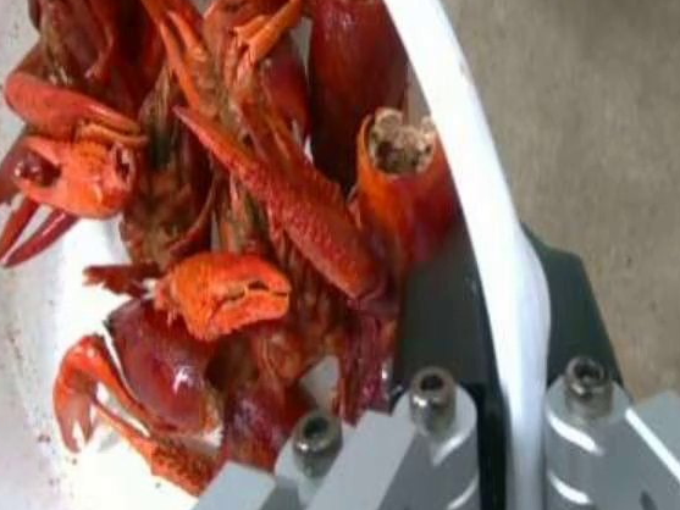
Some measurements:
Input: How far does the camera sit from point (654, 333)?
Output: About 65.7 cm.
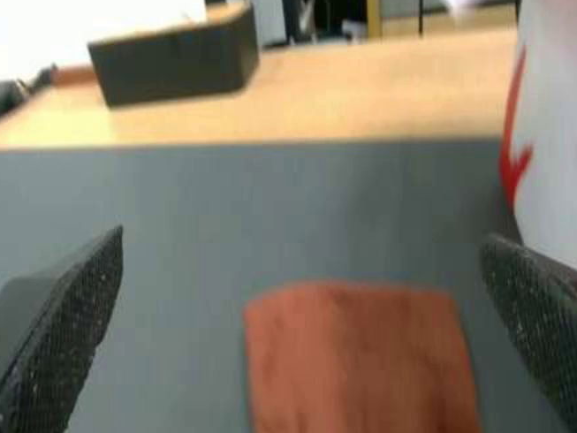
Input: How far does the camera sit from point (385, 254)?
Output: About 32.5 cm.
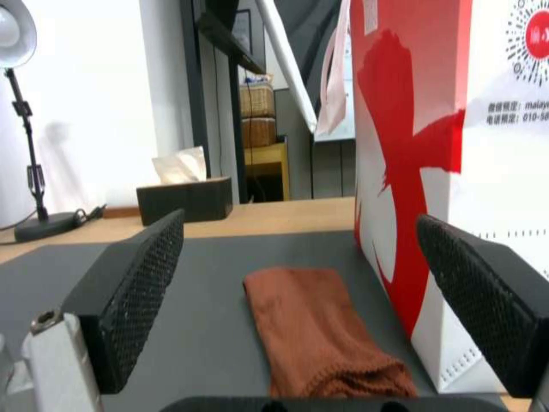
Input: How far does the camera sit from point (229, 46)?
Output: About 107.8 cm.
